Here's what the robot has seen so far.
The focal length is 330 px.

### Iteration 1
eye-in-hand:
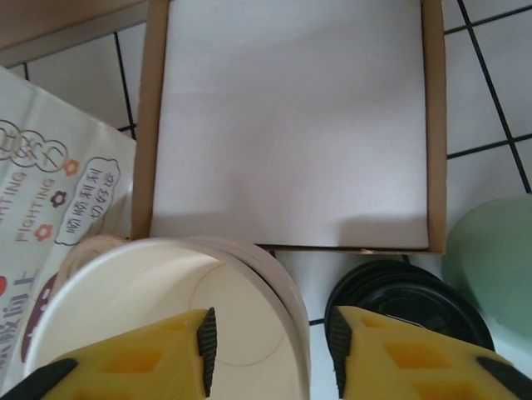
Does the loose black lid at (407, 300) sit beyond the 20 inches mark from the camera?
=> No
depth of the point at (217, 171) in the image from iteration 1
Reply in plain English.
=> Relative to the camera, the point at (217, 171) in the image from iteration 1 sits at a depth of 9.8 inches.
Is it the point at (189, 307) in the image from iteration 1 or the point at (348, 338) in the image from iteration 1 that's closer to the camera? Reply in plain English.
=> Depth-wise, of the point at (189, 307) in the image from iteration 1 and the point at (348, 338) in the image from iteration 1, the nearer is the point at (348, 338) in the image from iteration 1.

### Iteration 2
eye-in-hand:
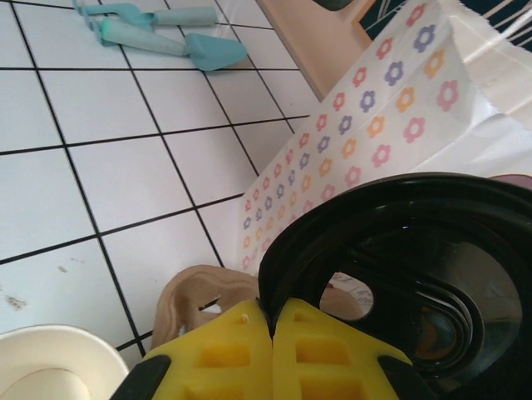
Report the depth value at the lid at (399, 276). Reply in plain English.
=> Along the camera's viewing axis, the lid at (399, 276) is 3.7 inches out.

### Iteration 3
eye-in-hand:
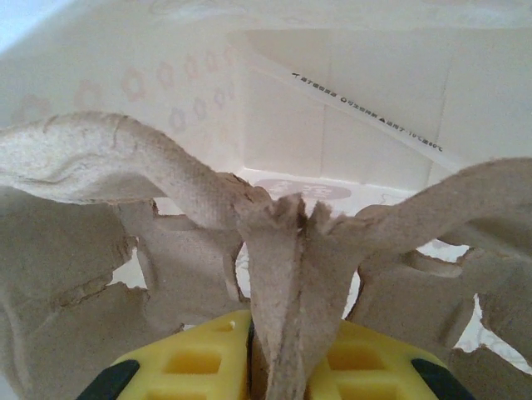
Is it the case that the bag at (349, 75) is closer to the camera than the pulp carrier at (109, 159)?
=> No
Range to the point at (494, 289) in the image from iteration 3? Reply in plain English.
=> Along the camera's viewing axis, the point at (494, 289) in the image from iteration 3 is 3.6 inches out.
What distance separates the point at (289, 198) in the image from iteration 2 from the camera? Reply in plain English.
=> In camera coordinates, the point at (289, 198) in the image from iteration 2 has a depth of 11.0 inches.

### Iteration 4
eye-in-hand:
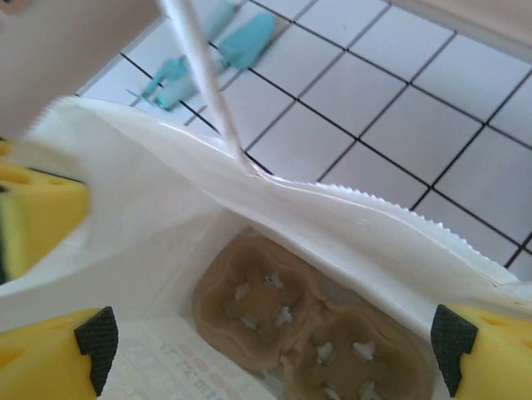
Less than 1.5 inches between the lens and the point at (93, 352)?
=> No
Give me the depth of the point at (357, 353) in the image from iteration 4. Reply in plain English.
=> Seen from the camera, the point at (357, 353) in the image from iteration 4 lies at a depth of 11.4 inches.
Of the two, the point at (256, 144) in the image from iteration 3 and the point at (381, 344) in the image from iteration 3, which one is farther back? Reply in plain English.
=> For the point at (256, 144) in the image from iteration 3 versus the point at (381, 344) in the image from iteration 3, the deeper object is the point at (256, 144) in the image from iteration 3.
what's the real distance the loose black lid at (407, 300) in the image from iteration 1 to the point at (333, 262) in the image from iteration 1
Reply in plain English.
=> The point at (333, 262) in the image from iteration 1 lies at a distance from the loose black lid at (407, 300) in the image from iteration 1 of about 2.4 inches.
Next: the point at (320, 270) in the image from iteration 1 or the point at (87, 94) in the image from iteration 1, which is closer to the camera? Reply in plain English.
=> For the point at (320, 270) in the image from iteration 1 versus the point at (87, 94) in the image from iteration 1, closer to the camera is the point at (320, 270) in the image from iteration 1.
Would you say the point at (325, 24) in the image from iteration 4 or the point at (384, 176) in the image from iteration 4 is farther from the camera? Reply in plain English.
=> In terms of distance to the camera, between the point at (325, 24) in the image from iteration 4 and the point at (384, 176) in the image from iteration 4 the larger belongs to the point at (325, 24) in the image from iteration 4.
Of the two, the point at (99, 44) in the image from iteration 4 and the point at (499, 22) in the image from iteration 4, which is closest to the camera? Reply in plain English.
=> For the point at (99, 44) in the image from iteration 4 versus the point at (499, 22) in the image from iteration 4, closer to the camera is the point at (499, 22) in the image from iteration 4.
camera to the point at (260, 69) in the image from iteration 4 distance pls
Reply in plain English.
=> Measured from the camera, the point at (260, 69) in the image from iteration 4 is 18.3 inches away.
